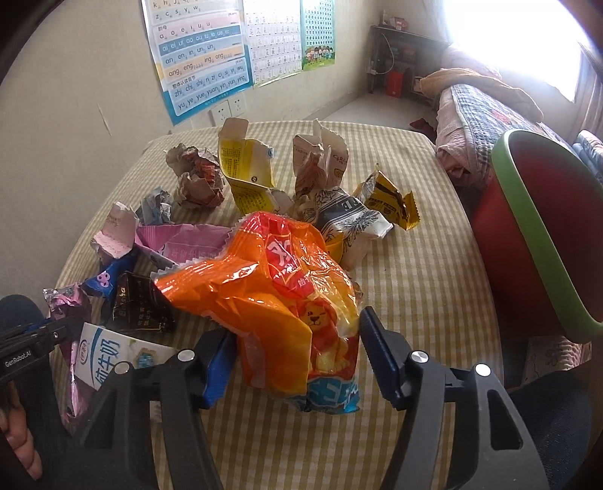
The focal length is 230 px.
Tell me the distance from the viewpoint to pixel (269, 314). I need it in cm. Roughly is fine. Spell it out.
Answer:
Eight centimetres.
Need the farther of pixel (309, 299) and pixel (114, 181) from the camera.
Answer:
Pixel (114, 181).
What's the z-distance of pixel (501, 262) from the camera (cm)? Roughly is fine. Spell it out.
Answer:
Sixteen centimetres.
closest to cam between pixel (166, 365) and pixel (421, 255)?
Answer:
Pixel (166, 365).
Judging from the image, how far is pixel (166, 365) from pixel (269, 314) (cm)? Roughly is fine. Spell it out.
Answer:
Four centimetres.
